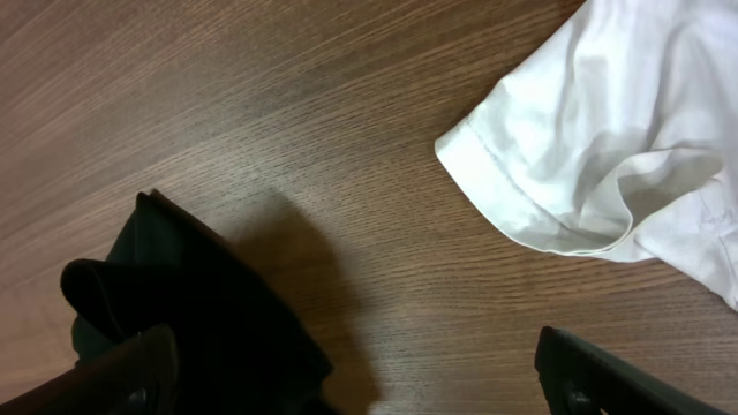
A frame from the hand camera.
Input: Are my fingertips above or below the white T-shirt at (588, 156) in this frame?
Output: below
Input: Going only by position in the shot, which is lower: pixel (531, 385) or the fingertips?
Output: pixel (531, 385)
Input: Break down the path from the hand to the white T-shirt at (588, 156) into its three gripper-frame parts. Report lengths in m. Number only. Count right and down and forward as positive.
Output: 0.104, -0.021, 0.096
